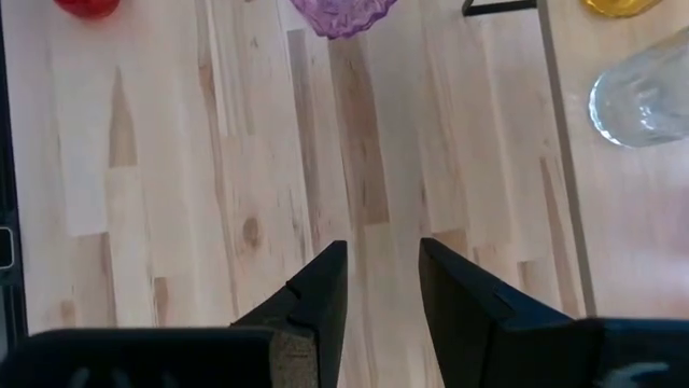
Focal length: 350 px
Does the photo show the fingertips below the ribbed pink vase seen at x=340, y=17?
Yes.

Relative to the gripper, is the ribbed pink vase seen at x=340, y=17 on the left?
Yes.

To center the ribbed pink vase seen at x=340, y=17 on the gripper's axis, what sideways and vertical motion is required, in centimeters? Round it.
2 to the left, 8 up

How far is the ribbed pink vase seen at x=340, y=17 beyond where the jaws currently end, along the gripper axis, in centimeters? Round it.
14

